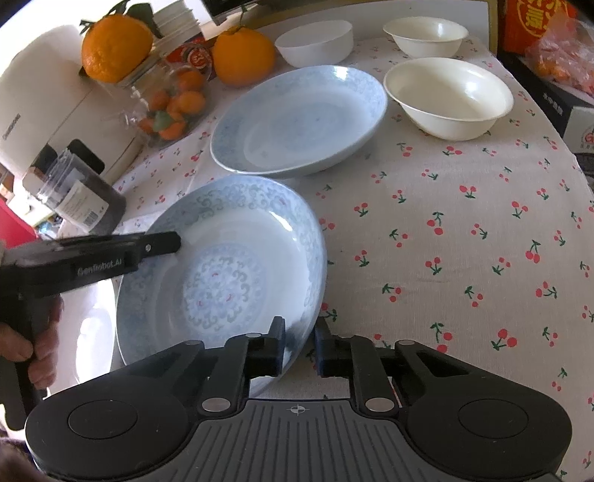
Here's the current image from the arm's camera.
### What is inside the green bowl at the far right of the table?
The bowl is cream and empty.

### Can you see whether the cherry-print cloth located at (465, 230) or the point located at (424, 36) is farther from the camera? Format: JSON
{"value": "point located at (424, 36)"}

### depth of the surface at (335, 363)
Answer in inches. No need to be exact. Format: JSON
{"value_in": 3}

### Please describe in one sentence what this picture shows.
A hand-held gripper is positioned at a blue-and-white plate on a table covered with a patterned cloth, with another plate, several bowls, oranges and containers nearby.

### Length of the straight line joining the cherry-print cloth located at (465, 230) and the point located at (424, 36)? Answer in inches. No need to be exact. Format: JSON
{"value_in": 13}

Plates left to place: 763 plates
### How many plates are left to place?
There are 763 plates left to place.

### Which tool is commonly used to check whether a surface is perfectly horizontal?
A spirit level.

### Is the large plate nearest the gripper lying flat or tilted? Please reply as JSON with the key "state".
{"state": "tilted"}

